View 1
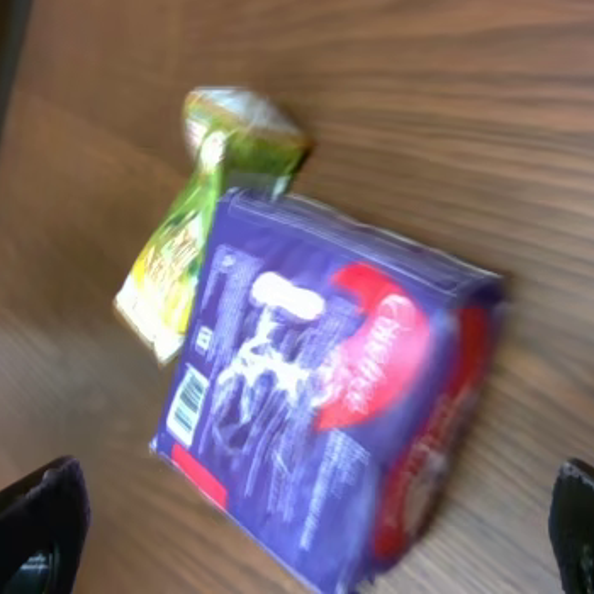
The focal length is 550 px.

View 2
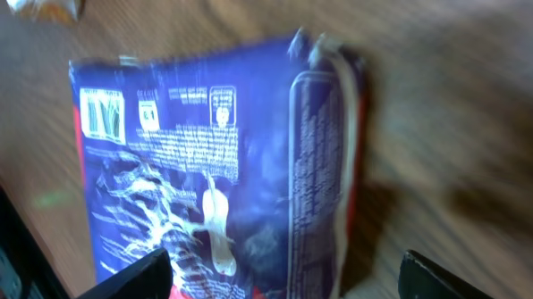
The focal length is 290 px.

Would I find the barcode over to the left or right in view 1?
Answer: left
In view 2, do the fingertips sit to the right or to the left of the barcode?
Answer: right
